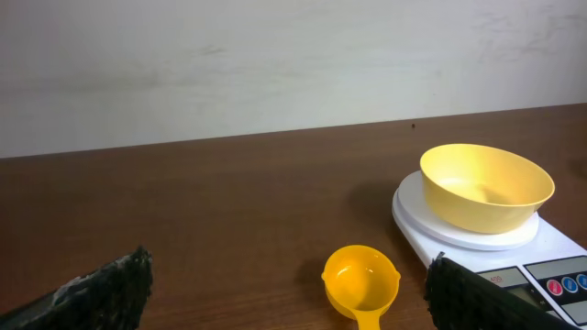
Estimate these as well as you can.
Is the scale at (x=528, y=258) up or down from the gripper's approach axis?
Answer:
Go down.
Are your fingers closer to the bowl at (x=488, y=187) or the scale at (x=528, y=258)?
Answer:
Nearer: the scale
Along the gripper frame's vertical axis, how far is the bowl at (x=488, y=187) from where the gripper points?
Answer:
Move 105 mm down.
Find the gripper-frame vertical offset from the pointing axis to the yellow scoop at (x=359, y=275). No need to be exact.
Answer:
Roughly 144 mm down.
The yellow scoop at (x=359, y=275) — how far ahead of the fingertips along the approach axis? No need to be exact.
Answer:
135 mm in the pointing direction.
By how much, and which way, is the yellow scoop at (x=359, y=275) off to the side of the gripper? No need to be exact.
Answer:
Approximately 63 mm right.
